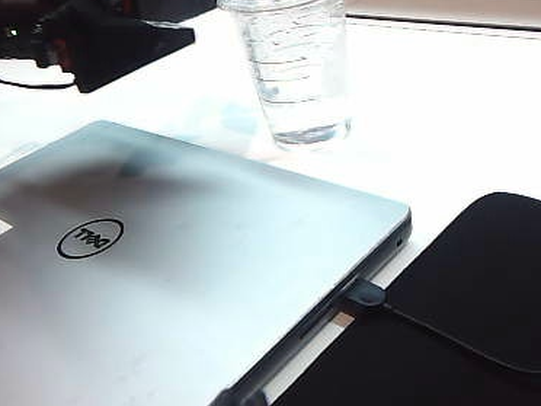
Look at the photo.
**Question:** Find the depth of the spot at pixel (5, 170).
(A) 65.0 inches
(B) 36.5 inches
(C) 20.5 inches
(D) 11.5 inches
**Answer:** C

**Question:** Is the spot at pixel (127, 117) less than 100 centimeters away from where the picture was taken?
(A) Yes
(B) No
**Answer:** A

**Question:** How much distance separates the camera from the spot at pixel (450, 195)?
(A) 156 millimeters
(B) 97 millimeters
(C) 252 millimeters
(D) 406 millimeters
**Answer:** D

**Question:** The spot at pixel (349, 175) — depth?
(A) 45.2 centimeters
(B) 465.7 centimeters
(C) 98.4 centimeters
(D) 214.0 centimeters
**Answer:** A

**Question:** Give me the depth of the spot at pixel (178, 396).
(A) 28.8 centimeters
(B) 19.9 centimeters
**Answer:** A

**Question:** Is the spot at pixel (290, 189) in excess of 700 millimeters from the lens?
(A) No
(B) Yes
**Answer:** A

